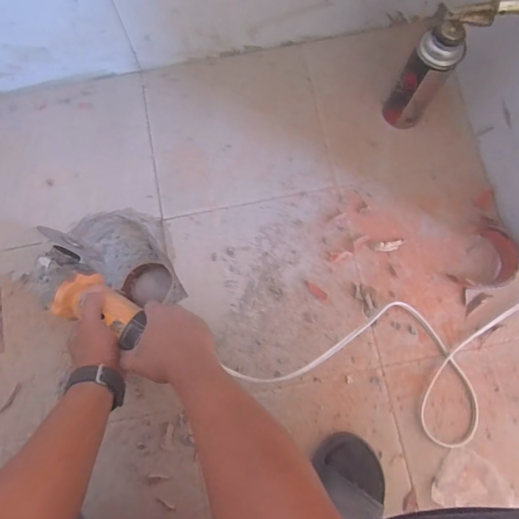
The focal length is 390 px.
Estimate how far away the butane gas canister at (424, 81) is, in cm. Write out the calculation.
Edge pixels: (459, 22), (388, 124)
Physical size ≈ 19.0 cm
Size in pixels = √((459 − 388)² + (124 − 22)²) = 124 px
Depth = focal length × physical size / size in pixels = 390 × 19.0 / 124 = 59.8 cm
